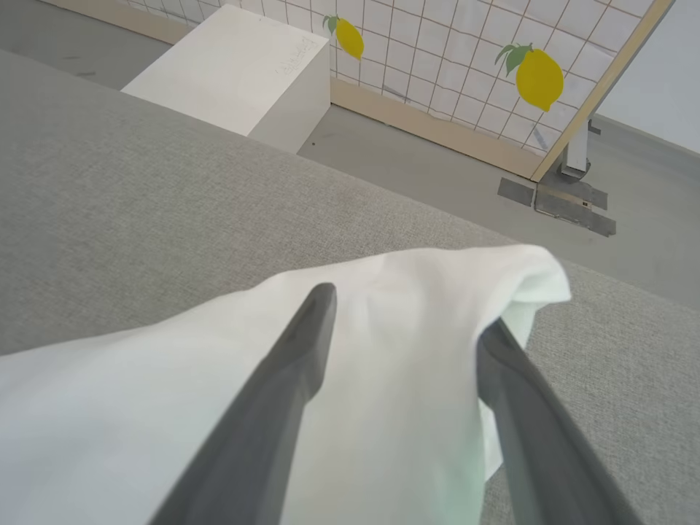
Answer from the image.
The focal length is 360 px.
The spot at pixel 631,257 appears at a camera distance of six hundred seventy-one millimetres.
Looking through the camera, the spot at pixel 247,410 is about seventy-one millimetres away.
The z-distance from the camera to the spot at pixel 315,308 is ninety-eight millimetres.
Between the spot at pixel 515,371 and the spot at pixel 511,74, the one that comes first in depth is the spot at pixel 515,371.
Of the spot at pixel 539,203 and the spot at pixel 510,77, the one nearer the lens is the spot at pixel 510,77.
